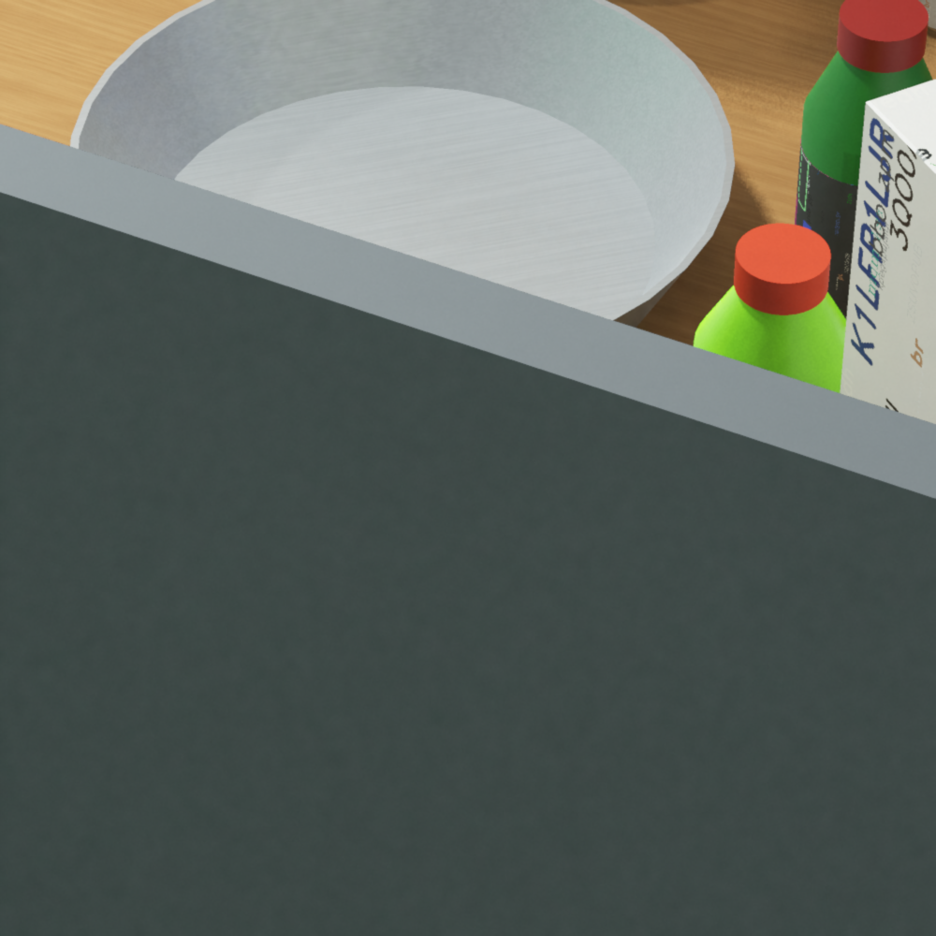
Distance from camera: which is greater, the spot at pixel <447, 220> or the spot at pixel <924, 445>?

My answer is the spot at pixel <447, 220>.

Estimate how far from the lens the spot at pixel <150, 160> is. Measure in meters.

1.43 m from the camera.

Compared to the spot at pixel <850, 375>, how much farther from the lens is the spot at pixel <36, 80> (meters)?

0.30 m farther.

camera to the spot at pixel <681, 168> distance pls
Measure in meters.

I'd estimate 1.41 m.

